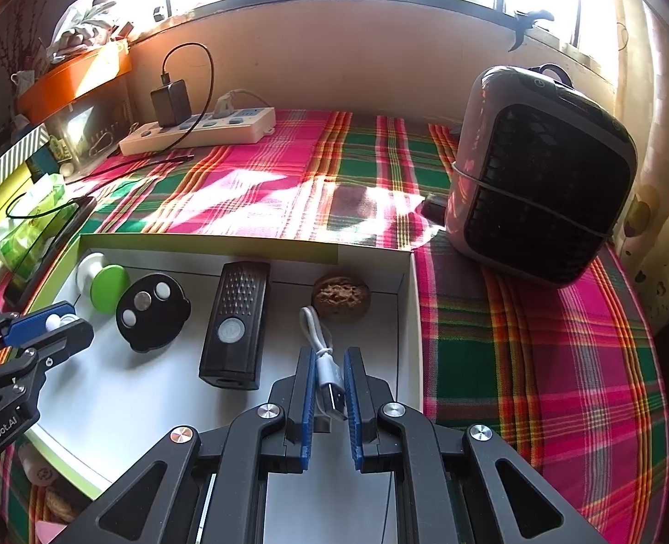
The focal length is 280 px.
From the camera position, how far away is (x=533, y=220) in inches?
5.23

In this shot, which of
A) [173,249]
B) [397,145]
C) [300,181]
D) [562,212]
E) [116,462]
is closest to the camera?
[116,462]

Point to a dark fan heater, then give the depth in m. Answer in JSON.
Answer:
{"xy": [540, 179], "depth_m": 0.117}

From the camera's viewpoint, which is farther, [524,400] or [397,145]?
[397,145]

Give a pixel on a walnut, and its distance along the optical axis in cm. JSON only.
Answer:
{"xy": [341, 298], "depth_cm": 13.4}

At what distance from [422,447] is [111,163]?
51.5 cm

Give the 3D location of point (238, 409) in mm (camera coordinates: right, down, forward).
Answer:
(-45, 65, 118)

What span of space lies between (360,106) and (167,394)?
0.443 m

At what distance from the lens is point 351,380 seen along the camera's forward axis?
0.308 ft

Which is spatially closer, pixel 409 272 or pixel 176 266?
pixel 409 272

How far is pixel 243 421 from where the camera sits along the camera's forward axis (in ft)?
0.232

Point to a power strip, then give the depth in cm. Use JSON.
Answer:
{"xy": [200, 133], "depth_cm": 30.2}

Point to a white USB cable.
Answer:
(324, 358)

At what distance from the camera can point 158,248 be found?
0.512 ft

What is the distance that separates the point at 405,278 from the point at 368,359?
1.80 inches

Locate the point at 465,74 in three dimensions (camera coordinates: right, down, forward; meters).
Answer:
(0.195, -0.294, 0.312)

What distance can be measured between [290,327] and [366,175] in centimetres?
17.0

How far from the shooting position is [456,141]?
0.332 metres

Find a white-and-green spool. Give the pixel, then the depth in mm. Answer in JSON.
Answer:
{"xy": [108, 282], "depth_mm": 137}

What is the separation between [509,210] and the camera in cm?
13.8

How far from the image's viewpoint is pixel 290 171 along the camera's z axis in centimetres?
26.0

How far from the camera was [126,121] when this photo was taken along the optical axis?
404 mm
